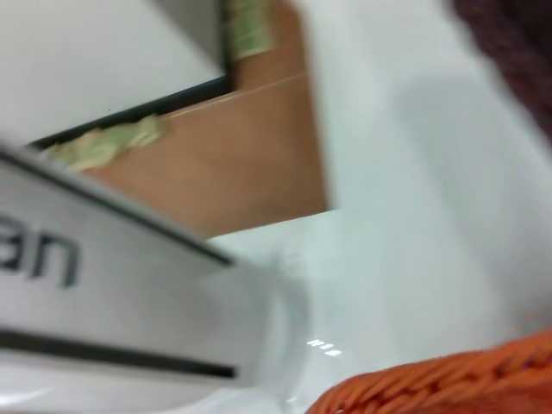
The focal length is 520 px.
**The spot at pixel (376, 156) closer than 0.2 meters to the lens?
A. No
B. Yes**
A

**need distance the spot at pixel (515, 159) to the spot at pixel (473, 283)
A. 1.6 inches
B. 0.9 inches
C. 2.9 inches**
C

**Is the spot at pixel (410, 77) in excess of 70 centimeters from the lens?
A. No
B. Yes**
A

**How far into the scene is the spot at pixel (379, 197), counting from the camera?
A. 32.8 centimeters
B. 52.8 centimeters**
A

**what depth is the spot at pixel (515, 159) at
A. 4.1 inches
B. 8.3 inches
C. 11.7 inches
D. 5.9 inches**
C

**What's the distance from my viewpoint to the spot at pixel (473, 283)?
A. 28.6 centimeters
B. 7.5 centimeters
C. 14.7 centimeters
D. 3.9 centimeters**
A

